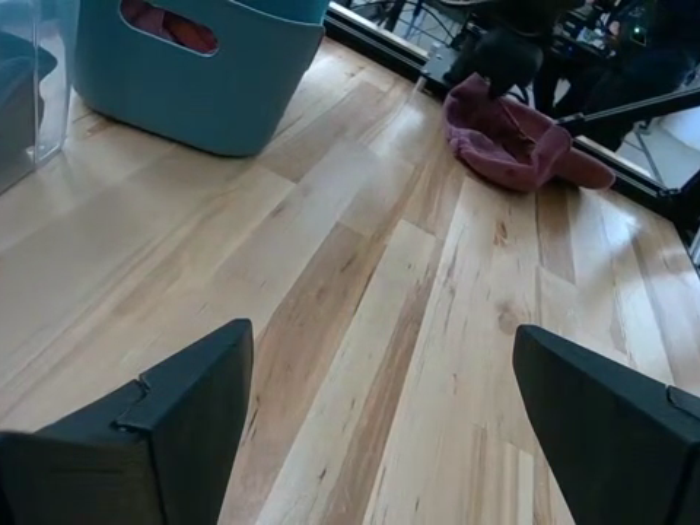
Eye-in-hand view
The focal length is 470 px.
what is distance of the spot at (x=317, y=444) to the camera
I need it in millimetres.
The depth is 236 mm.
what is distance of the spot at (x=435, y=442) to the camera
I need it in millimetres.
The depth is 262 mm.
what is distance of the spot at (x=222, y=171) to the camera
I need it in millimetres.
The depth is 368 mm.
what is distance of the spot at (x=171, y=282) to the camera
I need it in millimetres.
The depth is 275 mm.
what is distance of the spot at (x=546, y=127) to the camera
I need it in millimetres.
The depth is 612 mm.
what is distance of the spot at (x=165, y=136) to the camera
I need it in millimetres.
The depth is 371 mm.
